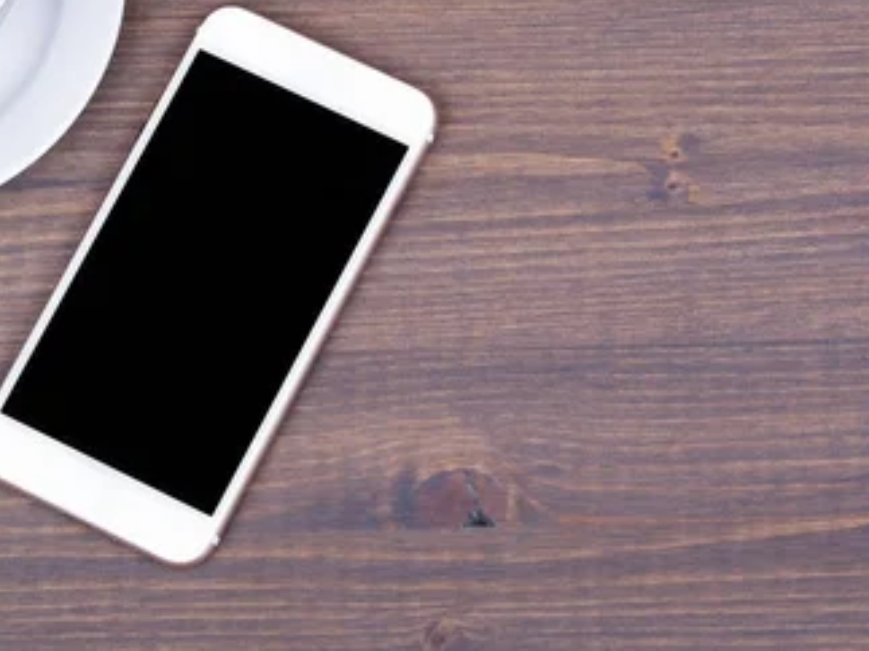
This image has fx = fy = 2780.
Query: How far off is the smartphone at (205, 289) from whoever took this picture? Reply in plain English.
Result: Along the camera's viewing axis, the smartphone at (205, 289) is 73.5 cm out.
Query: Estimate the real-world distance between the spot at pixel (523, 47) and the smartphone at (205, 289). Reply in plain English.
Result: Straight-line distance, the spot at pixel (523, 47) to the smartphone at (205, 289): 10.7 cm.
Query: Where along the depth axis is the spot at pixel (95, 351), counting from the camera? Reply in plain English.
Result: The estimated depth of the spot at pixel (95, 351) from the camera is 73.1 cm.
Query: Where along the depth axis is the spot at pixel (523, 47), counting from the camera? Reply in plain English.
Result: The camera sees the spot at pixel (523, 47) at a depth of 75.0 cm.
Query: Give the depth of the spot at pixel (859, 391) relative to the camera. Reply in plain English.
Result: The scene depth at the spot at pixel (859, 391) is 73.7 cm.
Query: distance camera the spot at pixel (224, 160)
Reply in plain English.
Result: The spot at pixel (224, 160) sits 74.0 cm from the camera.
